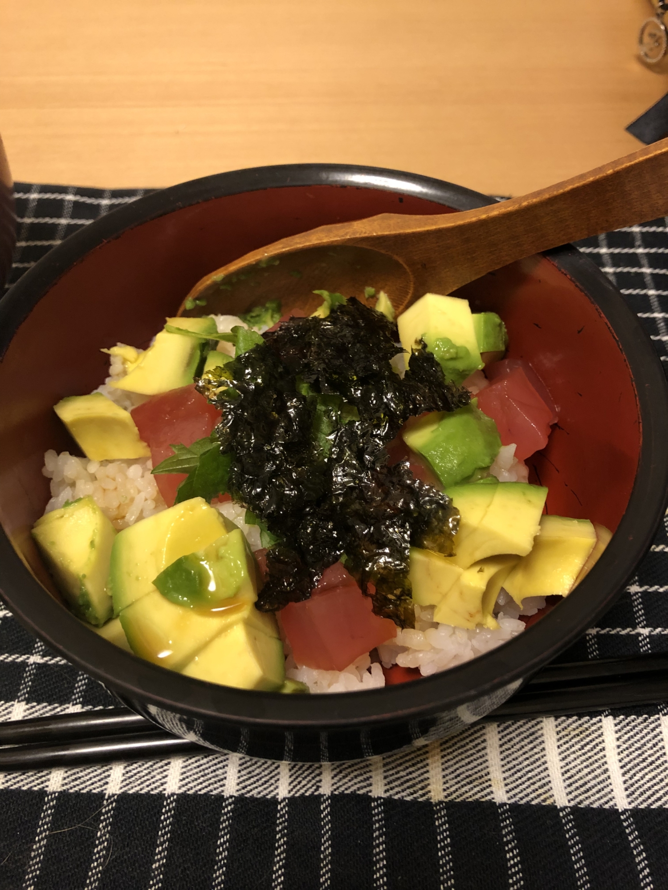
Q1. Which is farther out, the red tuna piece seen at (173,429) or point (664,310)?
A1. That would be point (664,310).

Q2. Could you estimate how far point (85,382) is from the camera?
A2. The depth is 6.6 inches.

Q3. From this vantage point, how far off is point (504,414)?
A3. Close to 6.1 inches.

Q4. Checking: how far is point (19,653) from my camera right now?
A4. 6.0 inches.

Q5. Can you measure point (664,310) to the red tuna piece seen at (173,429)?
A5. Just about 5.1 inches.

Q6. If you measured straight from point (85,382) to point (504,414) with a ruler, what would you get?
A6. approx 3.5 inches

